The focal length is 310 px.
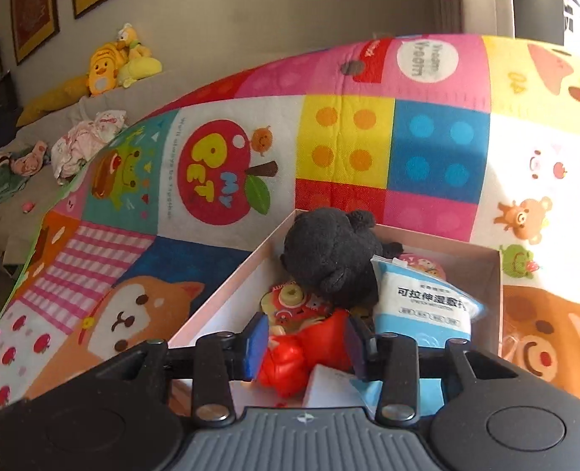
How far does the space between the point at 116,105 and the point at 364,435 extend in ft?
4.617

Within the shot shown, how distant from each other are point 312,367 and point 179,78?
3.632 ft

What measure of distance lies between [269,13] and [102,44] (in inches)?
36.08

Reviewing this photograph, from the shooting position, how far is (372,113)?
29.7 cm

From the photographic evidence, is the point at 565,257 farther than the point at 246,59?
No

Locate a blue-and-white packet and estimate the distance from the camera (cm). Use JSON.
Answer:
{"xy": [424, 303], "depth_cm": 17.7}

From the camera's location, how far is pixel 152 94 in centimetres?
103.3

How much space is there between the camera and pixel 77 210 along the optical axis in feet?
1.580

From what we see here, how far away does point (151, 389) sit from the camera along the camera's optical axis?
0.208ft

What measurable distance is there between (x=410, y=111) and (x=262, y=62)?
0.775 metres

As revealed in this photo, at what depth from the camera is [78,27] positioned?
3.711ft

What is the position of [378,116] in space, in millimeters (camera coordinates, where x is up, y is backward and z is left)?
(122, -295, -88)

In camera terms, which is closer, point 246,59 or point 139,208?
point 139,208

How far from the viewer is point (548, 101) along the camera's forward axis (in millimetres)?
221

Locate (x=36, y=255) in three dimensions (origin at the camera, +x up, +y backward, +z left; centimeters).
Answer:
(-3.1, -43.6, 46.9)

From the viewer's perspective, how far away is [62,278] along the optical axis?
0.374 metres

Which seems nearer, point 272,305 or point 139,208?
point 272,305

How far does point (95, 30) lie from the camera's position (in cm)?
112.4
